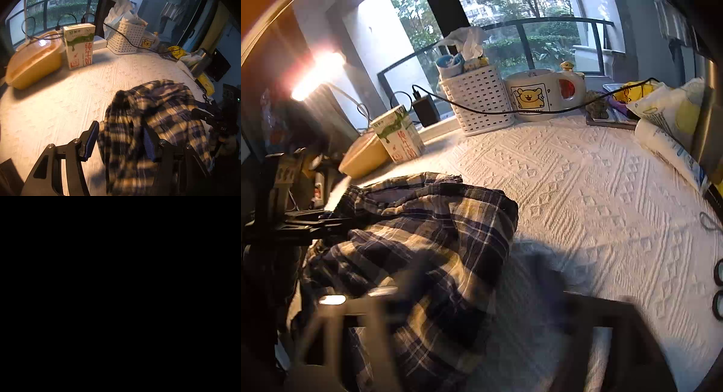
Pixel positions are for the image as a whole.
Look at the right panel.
Taking depth into account, the spot at (488, 110) and the bear-print kettle at (542, 93) are 9.4 cm apart.
The picture puts the spot at (386, 66) at a depth of 136.0 cm.
Checking the spot at (377, 163) against the bear-print kettle at (542, 93), the farther from the camera turns out to be the spot at (377, 163).
